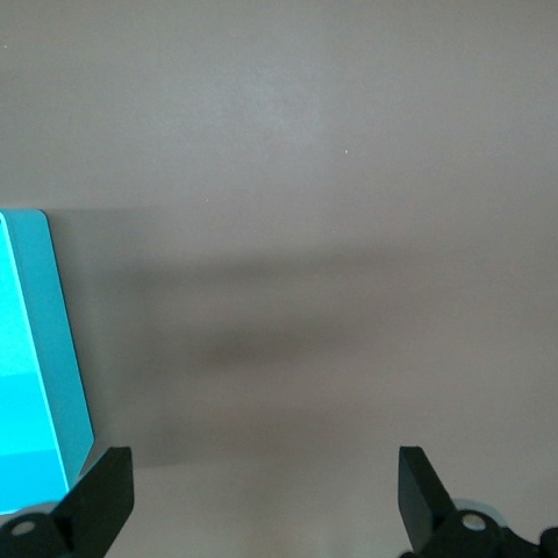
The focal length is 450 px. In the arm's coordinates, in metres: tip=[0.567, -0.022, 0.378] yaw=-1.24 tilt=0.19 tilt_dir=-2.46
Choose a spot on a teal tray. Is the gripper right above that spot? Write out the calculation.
Teal tray: at (51, 337)
Going straight down, the gripper lands at: (264, 252)
Offset right in the image ≈ -0.231 m
Offset up in the image ≈ -0.073 m
Image right, in the arm's axes = (cos(yaw), sin(yaw)) = (cos(-1.24), sin(-1.24)) = (0.325, -0.946)
Image up, in the arm's axes = (-sin(yaw), cos(yaw)) = (0.946, 0.325)
Move = offset right * image right + offset up * image up = -0.231 * (0.325, -0.946) + (-0.073) * (0.946, 0.325) = (-0.144, 0.195) m
Target = tip + move = (0.567, -0.022) + (-0.144, 0.195) = (0.423, 0.173) m
Distance to move = sqrt((-0.144)^2 + 0.195^2) = 0.242 m
Lined up (within 0.02 m)? 0.242 >= 0.02, so no
